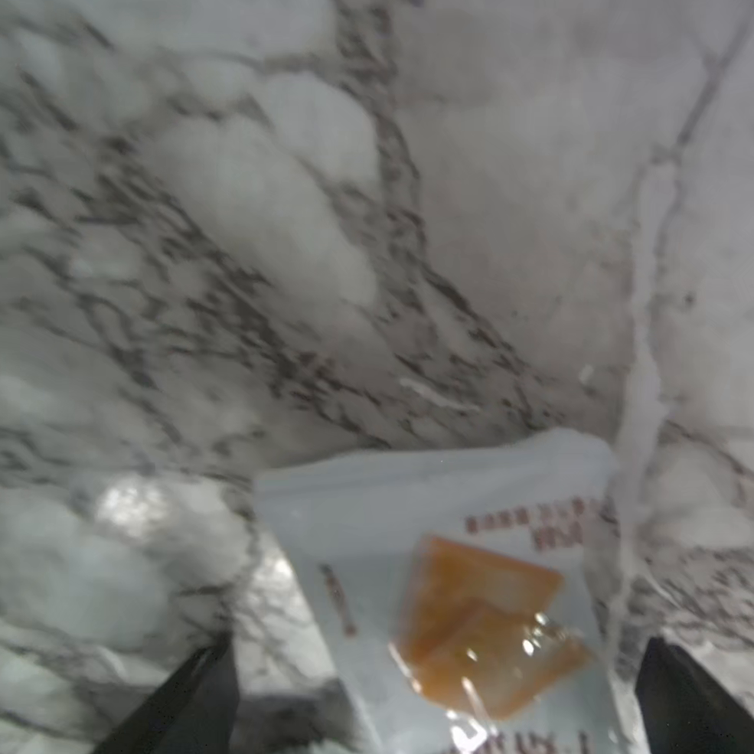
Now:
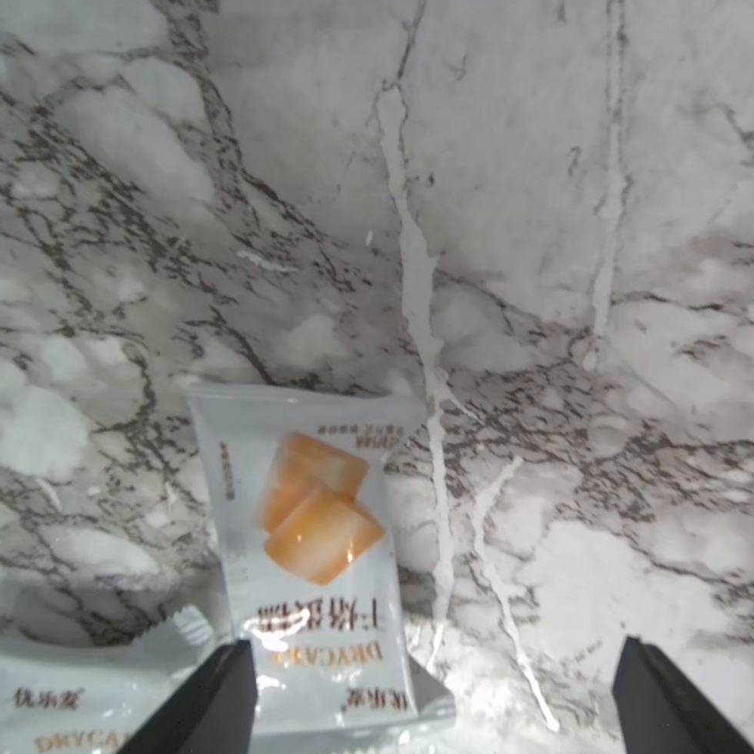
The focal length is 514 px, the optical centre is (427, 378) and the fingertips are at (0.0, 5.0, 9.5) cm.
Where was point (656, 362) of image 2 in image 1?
out of view
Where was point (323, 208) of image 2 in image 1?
[530, 328]
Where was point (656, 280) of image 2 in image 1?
out of view
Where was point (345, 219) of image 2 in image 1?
[558, 345]
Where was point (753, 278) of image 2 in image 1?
out of view
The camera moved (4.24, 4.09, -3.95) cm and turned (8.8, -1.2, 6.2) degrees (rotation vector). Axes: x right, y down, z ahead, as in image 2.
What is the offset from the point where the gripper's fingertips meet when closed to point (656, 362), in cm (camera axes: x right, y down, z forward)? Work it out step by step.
In image 1: out of view, so can't triangulate
Estimated depth ~ 13.7 cm
Right of the camera = (x - centre x) * depth / focal length = (656 - 427) * 13.7 / 514 = 6.1 cm
Down from the camera = (y - centre y) * depth / focal length = (362 - 378) * 13.7 / 514 = -0.4 cm
Offset = (right, down, depth) - fingertips = (6.1, -0.4, 13.7) - (0.0, 5.0, 9.5) = (6.1, -5.4, 4.2) cm
Is that point where the fingertips would close? no
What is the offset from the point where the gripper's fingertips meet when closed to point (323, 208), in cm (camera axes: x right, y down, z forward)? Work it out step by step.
In image 1: (530, 328)
Lens distortion: small
With the camera's turn undone = (530, 328) rotated by (-8.8, 1.2, -6.2) degrees = (539, 396)
Shift in x = 539 - 323 = 216 px
Pixels from centre = 539 - 427 = 112 px
Depth = (focal length * move right - pixels from centre * move ahead) / shift = (514 * 4.24 - 112 * (-3.95)) / 216 = (2179.36 - (-442.4)) / 216 = 2621.76 / 216 = 12.1 cm
Right of the camera ~ -2.5 cm
Down from the camera ~ -3.8 cm
Offset = (right, down, depth) - fingertips = (-2.5, -3.8, 12.1) - (0.0, 5.0, 9.5) = (-2.5, -8.8, 2.6) cm
Is that point where the fingertips would close? no
